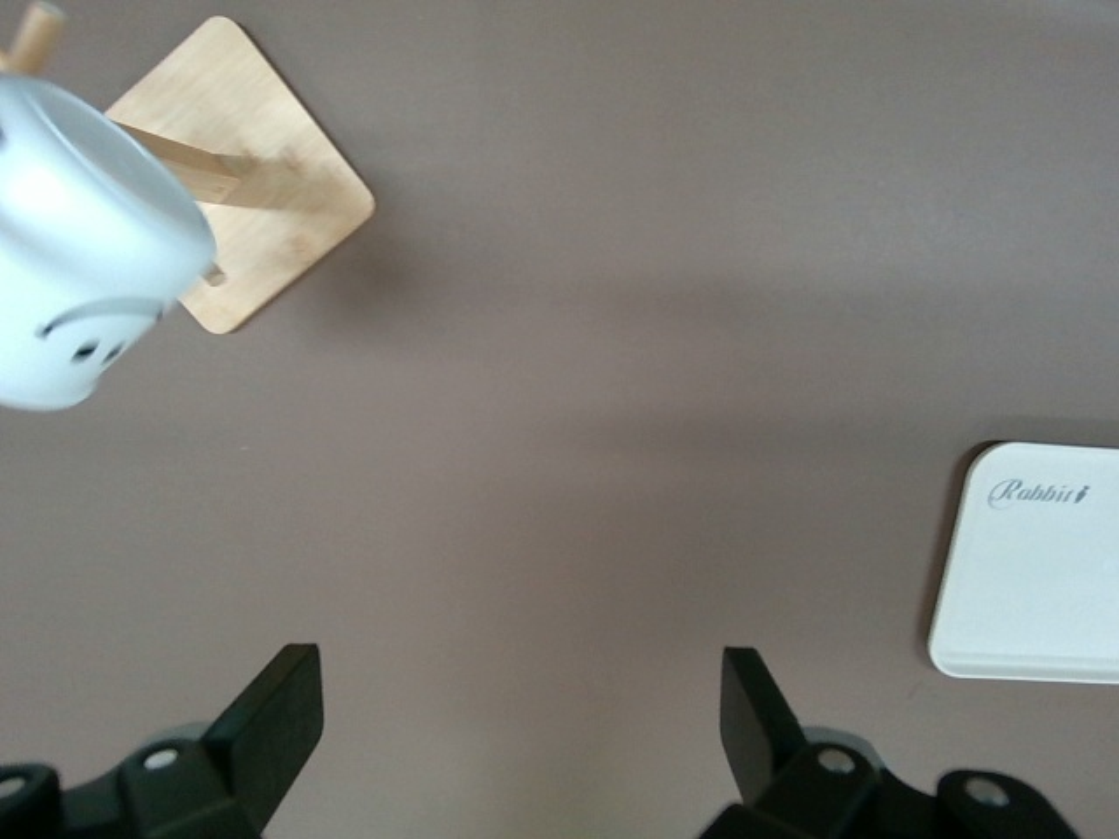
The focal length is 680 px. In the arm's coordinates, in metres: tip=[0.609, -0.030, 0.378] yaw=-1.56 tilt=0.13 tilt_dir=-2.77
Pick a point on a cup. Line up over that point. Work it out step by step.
Cup: at (79, 263)
Going straight down, the gripper lands at: (529, 405)
Error right in the picture ~ -0.147 m
Error up in the picture ~ 0.105 m
Picture right, in the arm's axes = (cos(yaw), sin(yaw)) = (cos(-1.56), sin(-1.56)) = (0.011, -1.000)
Picture up, in the arm's axes = (-sin(yaw), cos(yaw)) = (1.000, 0.011)
Move = error right * picture right + error up * picture up = -0.147 * (0.011, -1.000) + 0.105 * (1.000, 0.011) = (0.103, 0.148) m
Target = tip + move = (0.609, -0.030) + (0.103, 0.148) = (0.712, 0.118) m
Length of the move = sqrt(0.103**2 + 0.148**2) = 0.180 m
Lined up before the move (within 0.02 m)? 0.180 >= 0.02, so no
